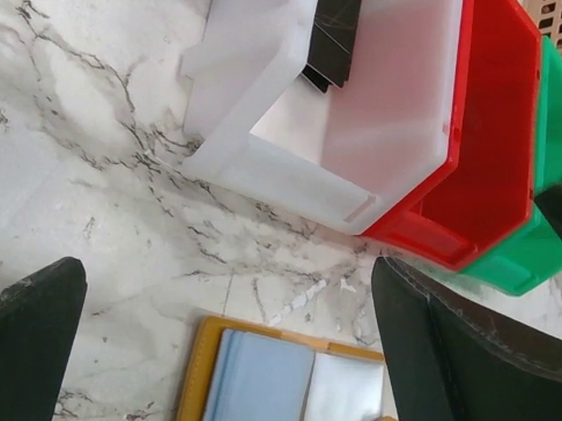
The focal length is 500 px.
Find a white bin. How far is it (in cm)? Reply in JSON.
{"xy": [333, 153], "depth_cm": 30.4}
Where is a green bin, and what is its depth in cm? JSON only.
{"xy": [524, 260], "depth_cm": 43.0}
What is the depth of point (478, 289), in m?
0.46
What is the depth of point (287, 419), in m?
0.28
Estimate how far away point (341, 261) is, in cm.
32.3
